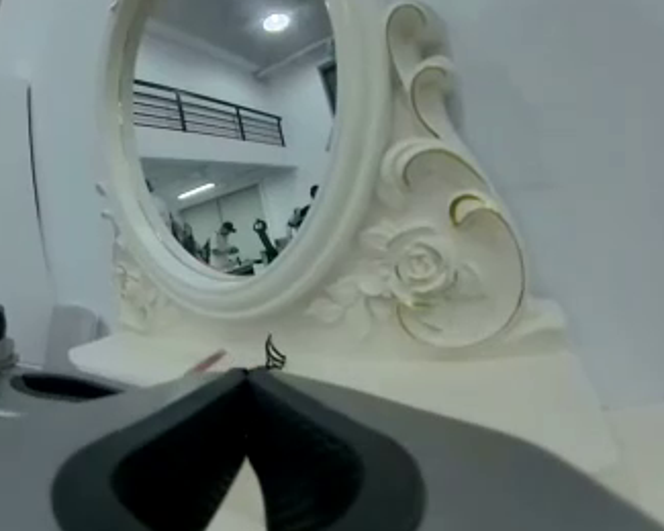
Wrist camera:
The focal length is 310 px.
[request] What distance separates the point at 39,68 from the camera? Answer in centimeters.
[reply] 69.7 centimeters
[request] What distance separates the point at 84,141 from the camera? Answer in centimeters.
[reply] 58.6 centimeters
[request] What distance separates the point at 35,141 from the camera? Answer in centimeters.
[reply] 78.3 centimeters
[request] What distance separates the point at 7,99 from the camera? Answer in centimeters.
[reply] 68.1 centimeters
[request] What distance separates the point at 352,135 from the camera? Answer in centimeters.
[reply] 26.6 centimeters
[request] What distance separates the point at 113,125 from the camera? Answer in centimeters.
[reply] 44.3 centimeters
